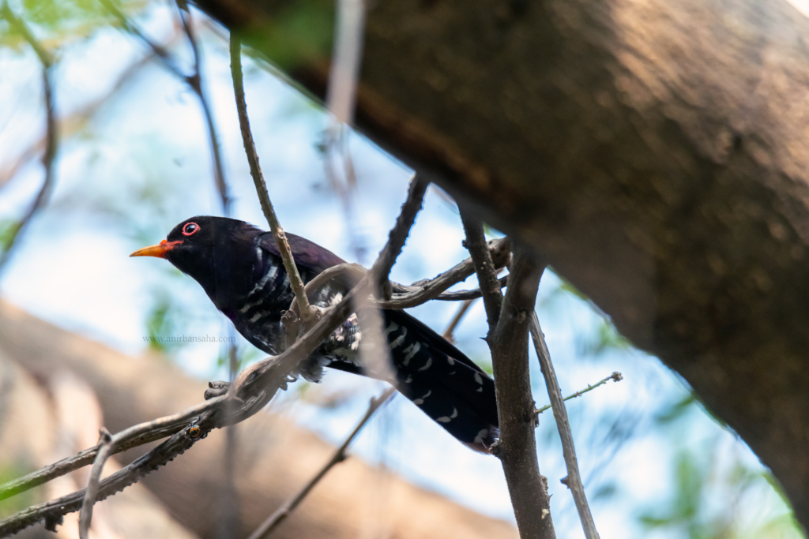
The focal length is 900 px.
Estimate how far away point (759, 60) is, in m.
0.179
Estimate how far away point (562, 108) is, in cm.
17.4
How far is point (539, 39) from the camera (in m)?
0.174
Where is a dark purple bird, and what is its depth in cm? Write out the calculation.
Position in the image: (269, 293)
Edge pixels: (172, 232), (496, 416)
Size in pixels = sqrt((496 - 172)^2 + (416 - 232)^2) = 373 px
Real size: about 14.8 cm
Depth = focal length * real size / size in pixels = 900 * 14.8 / 373 = 35.7 cm
